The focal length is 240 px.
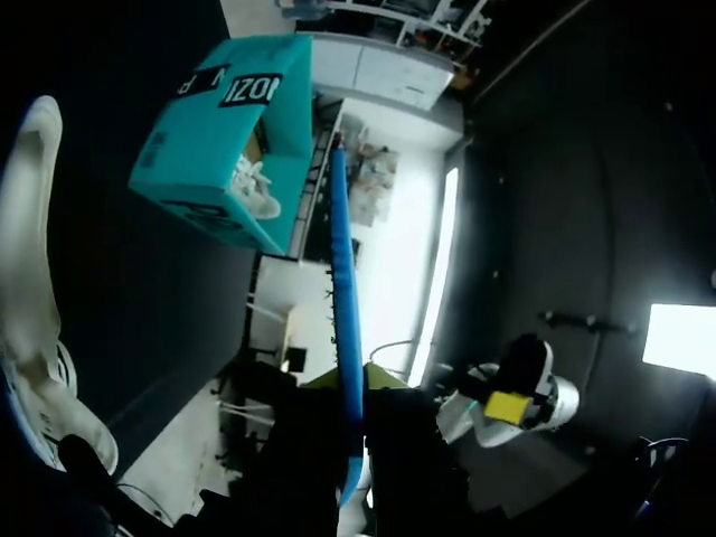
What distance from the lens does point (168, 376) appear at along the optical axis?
0.301m

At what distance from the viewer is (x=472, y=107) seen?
109.89 inches

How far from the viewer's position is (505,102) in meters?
2.347

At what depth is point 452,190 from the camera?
2925mm

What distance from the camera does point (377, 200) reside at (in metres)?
3.184

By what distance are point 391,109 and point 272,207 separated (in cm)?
303.4

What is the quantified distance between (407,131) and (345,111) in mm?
988

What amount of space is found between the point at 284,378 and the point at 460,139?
3.867 metres

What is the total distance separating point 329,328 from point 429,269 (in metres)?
1.654

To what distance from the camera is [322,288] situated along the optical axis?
3.037 meters

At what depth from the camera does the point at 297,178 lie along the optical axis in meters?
0.581

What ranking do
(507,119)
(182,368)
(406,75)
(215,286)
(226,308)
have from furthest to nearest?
(507,119)
(406,75)
(226,308)
(215,286)
(182,368)

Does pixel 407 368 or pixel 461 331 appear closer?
pixel 461 331

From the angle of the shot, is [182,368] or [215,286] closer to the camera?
[182,368]

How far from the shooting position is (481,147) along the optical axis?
301.2 centimetres

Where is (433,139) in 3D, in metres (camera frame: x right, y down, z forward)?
(1.147, -2.121, 3.119)

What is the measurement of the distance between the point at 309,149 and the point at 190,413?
7.476 ft

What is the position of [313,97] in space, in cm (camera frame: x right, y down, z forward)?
(-60.3, -232.8, 241.8)

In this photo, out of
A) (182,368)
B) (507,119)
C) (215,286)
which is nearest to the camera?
(182,368)

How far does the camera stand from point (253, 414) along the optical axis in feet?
8.640

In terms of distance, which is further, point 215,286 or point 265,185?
point 215,286

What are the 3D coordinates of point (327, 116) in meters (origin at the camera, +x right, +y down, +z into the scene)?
(-0.486, -2.364, 2.931)

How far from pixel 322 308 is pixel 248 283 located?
7.548 ft
